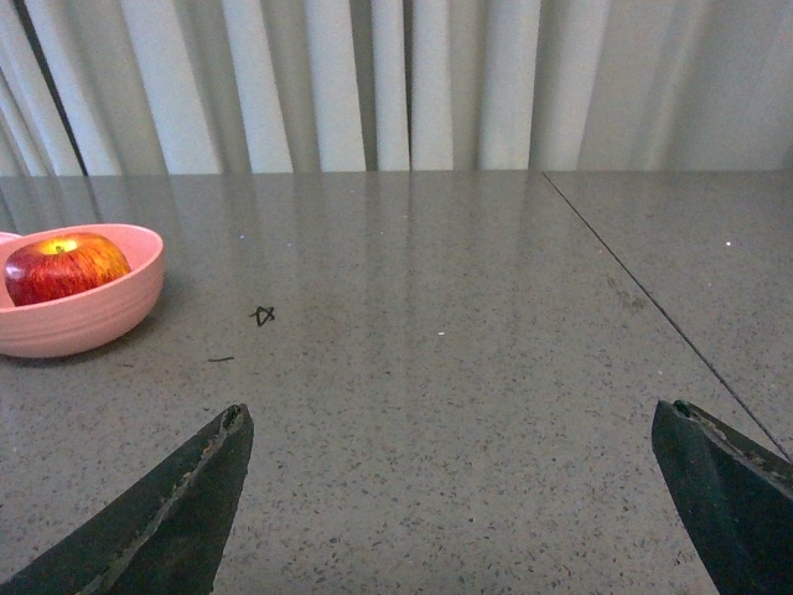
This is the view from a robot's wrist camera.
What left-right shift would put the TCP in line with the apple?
24.3 centimeters left
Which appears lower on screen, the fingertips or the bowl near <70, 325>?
the fingertips
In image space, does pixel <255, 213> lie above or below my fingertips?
above
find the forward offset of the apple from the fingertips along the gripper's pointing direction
21.8 centimeters
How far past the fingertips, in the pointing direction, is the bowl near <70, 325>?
17.5 centimeters
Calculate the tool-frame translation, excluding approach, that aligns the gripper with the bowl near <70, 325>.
20.8 centimeters left, then 9.1 centimeters down
